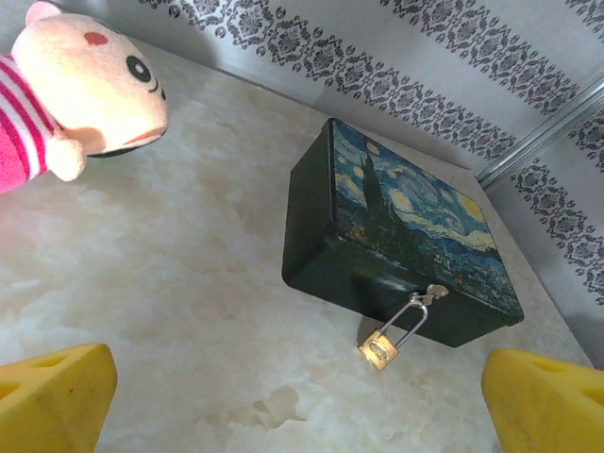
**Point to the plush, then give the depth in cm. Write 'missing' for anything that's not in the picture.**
(75, 94), 24.9 centimeters

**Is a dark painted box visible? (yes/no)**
yes

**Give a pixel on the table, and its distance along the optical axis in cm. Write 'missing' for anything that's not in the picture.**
(189, 284), 29.5 centimeters

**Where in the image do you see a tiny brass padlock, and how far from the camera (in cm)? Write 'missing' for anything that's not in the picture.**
(379, 350), 33.8 centimeters

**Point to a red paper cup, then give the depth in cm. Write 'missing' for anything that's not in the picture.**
missing

